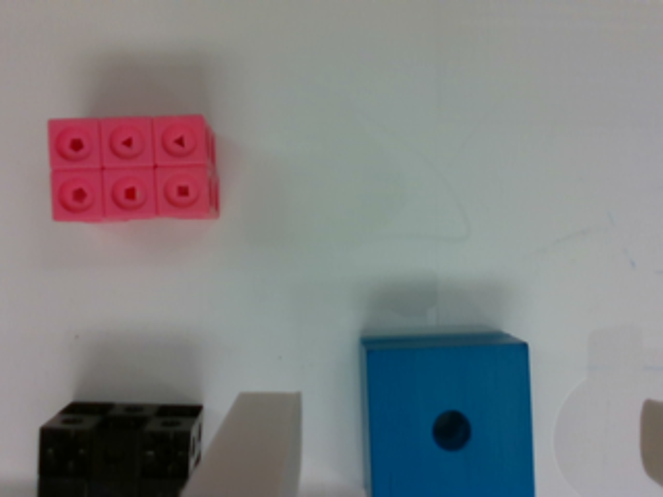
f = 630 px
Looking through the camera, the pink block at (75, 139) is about 25.1 cm away.
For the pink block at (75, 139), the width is 1.8 cm.
